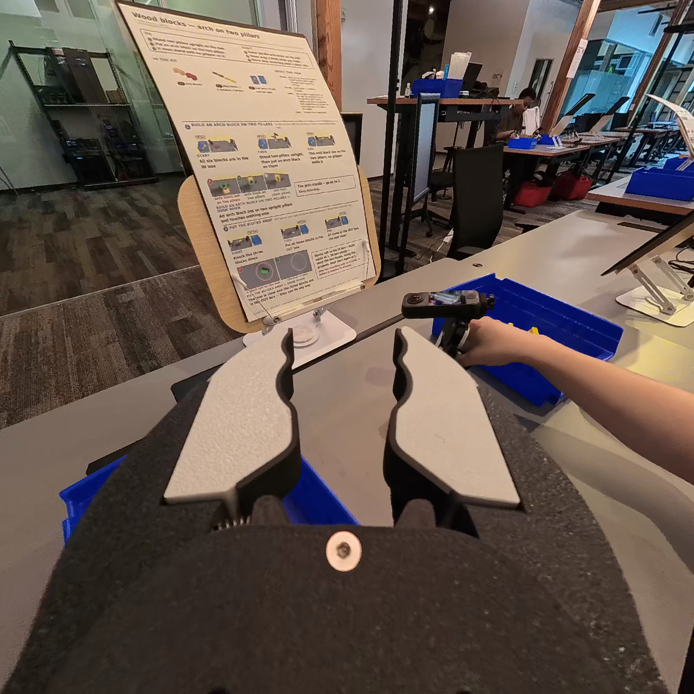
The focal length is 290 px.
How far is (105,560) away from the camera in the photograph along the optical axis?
0.05m

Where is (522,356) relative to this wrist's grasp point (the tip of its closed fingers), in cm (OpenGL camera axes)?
(24.5, -2.1, -26.0)

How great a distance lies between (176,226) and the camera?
357.3 cm

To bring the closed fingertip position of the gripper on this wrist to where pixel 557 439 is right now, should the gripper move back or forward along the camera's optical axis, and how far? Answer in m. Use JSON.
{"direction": "forward", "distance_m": 0.331}

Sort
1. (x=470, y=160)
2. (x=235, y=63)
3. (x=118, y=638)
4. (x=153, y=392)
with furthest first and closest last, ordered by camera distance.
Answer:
1. (x=470, y=160)
2. (x=153, y=392)
3. (x=235, y=63)
4. (x=118, y=638)

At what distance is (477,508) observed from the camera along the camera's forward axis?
0.06 meters

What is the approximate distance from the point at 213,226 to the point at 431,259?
262.3cm

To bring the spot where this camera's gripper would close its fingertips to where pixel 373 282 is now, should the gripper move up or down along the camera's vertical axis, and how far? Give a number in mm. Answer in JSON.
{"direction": "up", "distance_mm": 128}

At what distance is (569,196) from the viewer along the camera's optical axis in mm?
4474

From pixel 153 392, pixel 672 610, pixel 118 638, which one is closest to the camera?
pixel 118 638

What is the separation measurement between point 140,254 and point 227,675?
3631 mm

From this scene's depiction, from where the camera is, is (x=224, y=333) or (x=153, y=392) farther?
(x=224, y=333)

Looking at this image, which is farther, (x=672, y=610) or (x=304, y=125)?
(x=304, y=125)

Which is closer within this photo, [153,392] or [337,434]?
[337,434]

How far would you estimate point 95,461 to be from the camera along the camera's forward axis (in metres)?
0.43

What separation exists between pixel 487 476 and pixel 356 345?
1.937 feet

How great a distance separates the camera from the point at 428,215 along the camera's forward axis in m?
3.33

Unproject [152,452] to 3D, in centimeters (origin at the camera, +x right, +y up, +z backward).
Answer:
(-4.7, -2.5, -7.0)

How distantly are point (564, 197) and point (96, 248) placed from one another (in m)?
6.30

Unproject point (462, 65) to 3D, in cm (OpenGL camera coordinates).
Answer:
(78.0, 190.3, -196.6)

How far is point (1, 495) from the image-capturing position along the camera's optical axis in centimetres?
39.4

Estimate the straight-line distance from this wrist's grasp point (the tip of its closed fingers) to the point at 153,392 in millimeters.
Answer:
542

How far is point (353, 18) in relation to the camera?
4.10 m

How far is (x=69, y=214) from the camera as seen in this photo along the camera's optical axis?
3.94 m

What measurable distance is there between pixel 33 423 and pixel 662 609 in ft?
2.92

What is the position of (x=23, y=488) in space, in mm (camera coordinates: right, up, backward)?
(-446, -195, -402)

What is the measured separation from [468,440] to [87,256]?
12.746 ft
